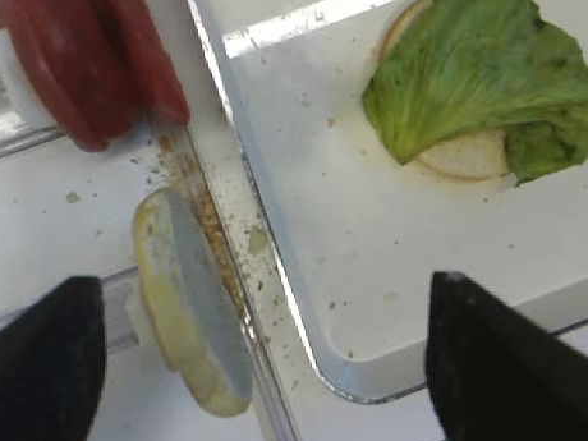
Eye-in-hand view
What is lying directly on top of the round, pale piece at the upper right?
Green lettuce
How much distance separates the camera from the spot at pixel (x=24, y=242) (millimetres)? Digits only.
285
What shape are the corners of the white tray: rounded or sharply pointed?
Rounded
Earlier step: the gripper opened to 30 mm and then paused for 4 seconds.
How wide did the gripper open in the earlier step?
30 mm
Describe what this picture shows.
A top-down view shows green lettuce on a round, pale bread-like piece in a white tray, with a red item and another bread-like piece to the left and two blurry dark gripper fingers at the bottom.
I need to know if the spot near (x=83, y=42) is closer than 540 mm to the camera. (yes/no)
yes
The tray near (x=389, y=320) farther than the spot at pixel (x=67, y=407) by (millimetres)? Digits only.
209
What's the depth of the spot at pixel (x=45, y=242) in this frame (millimetres)? Digits only.
286
